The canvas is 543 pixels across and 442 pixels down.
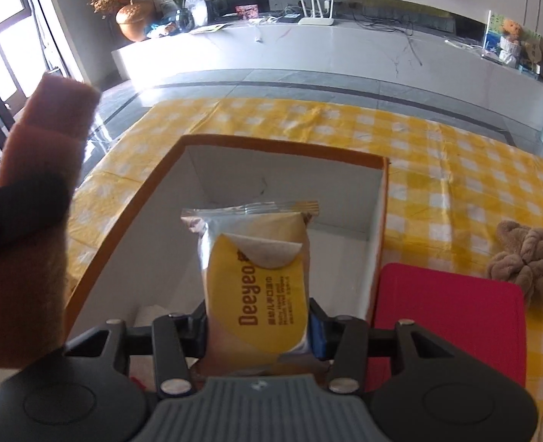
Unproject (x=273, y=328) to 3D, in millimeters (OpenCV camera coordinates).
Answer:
(1, 38, 98)

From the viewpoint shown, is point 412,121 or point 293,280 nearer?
point 293,280

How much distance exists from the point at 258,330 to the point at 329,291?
0.20 metres

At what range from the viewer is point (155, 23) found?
1.64m

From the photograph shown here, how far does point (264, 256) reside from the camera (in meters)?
0.10

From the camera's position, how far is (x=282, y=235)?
4.30 inches

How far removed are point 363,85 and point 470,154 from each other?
46.85 inches

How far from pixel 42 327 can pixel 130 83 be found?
2.43m

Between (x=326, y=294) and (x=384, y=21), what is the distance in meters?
1.78

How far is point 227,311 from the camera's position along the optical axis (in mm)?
98

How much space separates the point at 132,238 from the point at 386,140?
394mm

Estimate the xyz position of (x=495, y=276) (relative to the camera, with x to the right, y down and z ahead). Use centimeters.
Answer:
(24.4, 5.6, 23.6)

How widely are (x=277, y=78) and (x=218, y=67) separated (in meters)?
0.48

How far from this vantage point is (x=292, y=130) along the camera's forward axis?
0.47 meters

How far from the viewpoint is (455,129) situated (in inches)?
17.37

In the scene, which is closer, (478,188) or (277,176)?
(277,176)

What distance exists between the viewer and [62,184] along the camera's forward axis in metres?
0.08

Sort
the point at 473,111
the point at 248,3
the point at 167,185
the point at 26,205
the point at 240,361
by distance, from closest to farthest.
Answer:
the point at 26,205
the point at 240,361
the point at 167,185
the point at 473,111
the point at 248,3

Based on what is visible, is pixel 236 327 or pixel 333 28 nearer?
pixel 236 327

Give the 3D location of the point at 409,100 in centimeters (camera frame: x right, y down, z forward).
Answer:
(71.7, -63.5, 127.5)

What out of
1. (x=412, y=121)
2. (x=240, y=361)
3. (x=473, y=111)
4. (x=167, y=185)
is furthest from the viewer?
(x=473, y=111)

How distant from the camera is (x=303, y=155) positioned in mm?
262

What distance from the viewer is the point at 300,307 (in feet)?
0.33
